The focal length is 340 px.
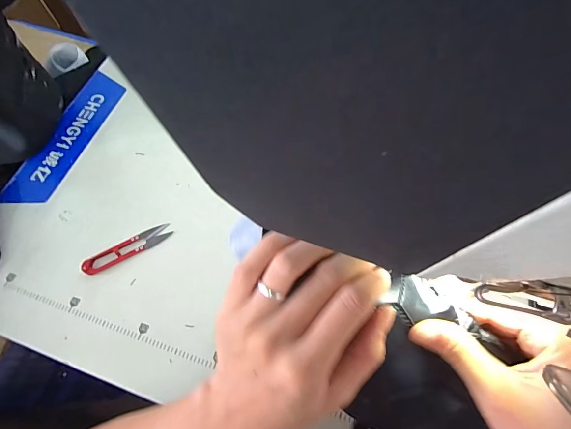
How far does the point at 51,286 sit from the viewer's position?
1.463 feet

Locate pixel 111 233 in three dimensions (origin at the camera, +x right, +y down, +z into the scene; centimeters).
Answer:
(-25.0, 2.8, 49.4)

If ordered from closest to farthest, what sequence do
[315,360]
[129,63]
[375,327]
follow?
[129,63] < [315,360] < [375,327]

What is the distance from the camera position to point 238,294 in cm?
20.0

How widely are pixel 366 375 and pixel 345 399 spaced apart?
0.019 meters

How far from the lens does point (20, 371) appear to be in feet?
2.205

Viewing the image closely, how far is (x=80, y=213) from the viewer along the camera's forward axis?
501mm

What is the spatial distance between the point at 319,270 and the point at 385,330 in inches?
2.19

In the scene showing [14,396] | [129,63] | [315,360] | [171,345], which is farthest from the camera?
[14,396]

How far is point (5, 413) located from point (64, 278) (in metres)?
0.429

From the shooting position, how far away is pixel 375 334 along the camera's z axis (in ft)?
0.672

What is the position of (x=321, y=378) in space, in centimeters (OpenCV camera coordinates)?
(1.9, 8.7, 18.3)

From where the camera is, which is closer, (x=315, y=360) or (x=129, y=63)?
(x=129, y=63)

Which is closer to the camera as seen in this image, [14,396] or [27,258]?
[27,258]

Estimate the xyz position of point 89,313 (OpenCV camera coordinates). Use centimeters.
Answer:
(-24.6, 12.4, 43.2)

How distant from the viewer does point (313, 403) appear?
7.59 inches

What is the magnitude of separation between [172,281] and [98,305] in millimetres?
95

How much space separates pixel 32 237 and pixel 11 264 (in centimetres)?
4.2

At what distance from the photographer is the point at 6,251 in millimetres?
470

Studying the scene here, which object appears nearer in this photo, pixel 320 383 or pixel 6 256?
pixel 320 383

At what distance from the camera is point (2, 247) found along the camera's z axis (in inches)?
18.53

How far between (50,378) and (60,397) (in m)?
0.068

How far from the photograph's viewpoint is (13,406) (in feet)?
2.195
